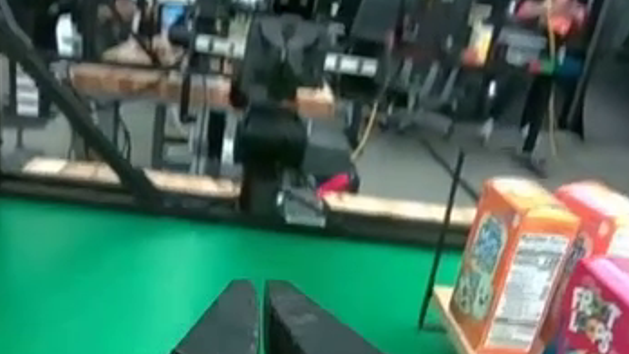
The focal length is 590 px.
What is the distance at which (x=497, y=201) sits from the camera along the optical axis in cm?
48.5

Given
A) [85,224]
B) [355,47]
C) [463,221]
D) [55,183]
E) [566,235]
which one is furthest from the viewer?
[463,221]

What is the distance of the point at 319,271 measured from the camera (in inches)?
26.73

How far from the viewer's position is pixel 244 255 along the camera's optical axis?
692 millimetres

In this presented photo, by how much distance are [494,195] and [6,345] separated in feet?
1.35

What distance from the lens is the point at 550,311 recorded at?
457 mm

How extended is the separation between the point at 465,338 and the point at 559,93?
4.72 m

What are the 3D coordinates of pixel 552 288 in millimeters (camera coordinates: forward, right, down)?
(451, 167, 80)

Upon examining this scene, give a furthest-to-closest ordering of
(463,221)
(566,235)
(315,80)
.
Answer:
(463,221)
(315,80)
(566,235)

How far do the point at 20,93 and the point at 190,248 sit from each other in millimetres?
345

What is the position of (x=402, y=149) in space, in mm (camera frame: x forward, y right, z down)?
(4661, 634, -205)

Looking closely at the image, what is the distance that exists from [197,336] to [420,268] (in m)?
0.68

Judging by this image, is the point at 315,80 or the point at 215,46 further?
the point at 215,46

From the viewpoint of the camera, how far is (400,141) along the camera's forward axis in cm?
482.9

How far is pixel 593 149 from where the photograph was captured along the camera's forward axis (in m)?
5.10

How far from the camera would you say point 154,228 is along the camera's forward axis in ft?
2.39

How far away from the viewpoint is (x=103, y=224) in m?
0.72

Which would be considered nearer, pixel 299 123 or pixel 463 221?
pixel 299 123

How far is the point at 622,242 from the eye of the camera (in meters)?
0.45

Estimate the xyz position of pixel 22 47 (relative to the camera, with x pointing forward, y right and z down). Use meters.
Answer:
(0.678, -0.353, -0.158)

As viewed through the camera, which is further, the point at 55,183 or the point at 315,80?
the point at 55,183

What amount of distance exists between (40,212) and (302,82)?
416mm

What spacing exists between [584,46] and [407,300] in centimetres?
467.7
